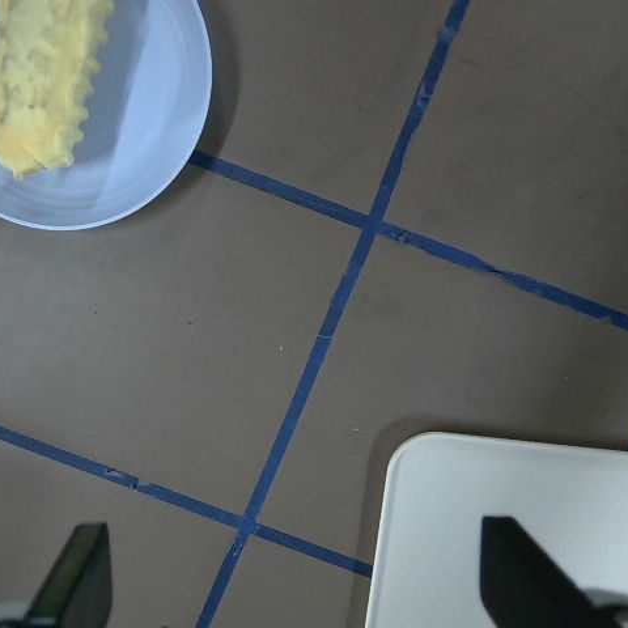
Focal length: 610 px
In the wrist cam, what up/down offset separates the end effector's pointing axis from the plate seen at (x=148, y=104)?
Up: 170 mm.

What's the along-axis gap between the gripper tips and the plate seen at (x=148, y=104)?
267 mm.

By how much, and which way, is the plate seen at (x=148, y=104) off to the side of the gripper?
Left: 78 mm.

